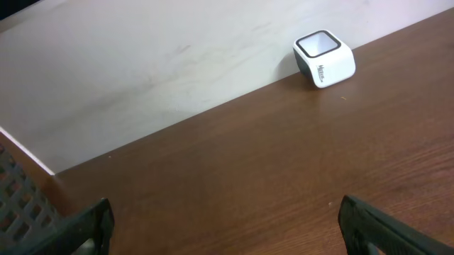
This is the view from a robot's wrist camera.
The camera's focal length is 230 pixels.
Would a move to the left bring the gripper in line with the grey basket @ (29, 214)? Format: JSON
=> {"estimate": true}
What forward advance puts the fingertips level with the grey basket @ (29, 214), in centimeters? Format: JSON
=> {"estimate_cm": 15.7}
